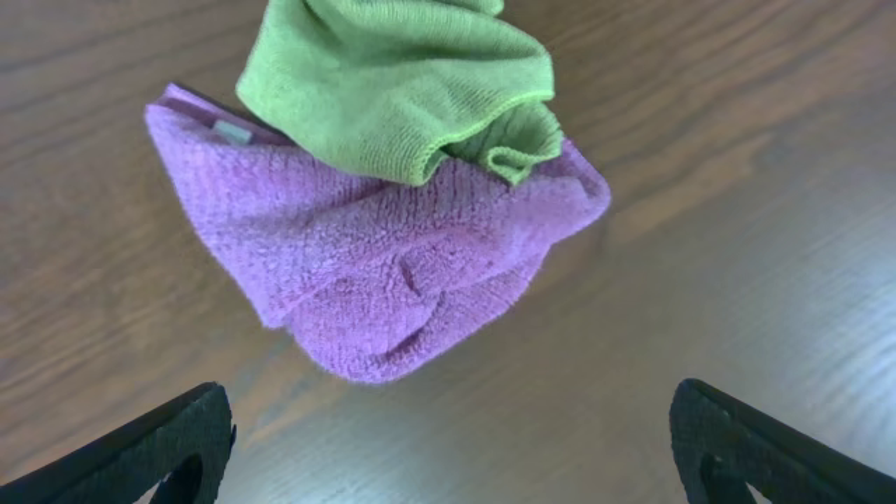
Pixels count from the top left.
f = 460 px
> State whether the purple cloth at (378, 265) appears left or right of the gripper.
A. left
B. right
A. left
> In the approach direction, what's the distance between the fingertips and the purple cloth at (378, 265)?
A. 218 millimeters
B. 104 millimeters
B. 104 millimeters
